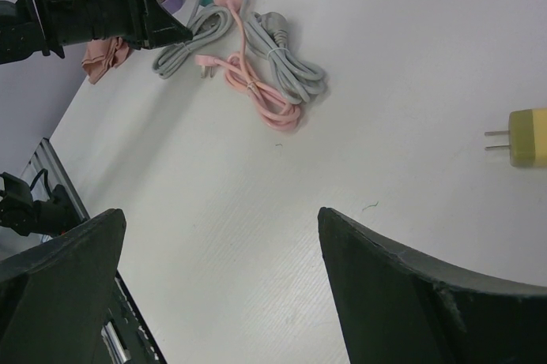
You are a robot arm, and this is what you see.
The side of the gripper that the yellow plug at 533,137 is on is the right.
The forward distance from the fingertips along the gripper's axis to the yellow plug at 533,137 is 101 millimetres.
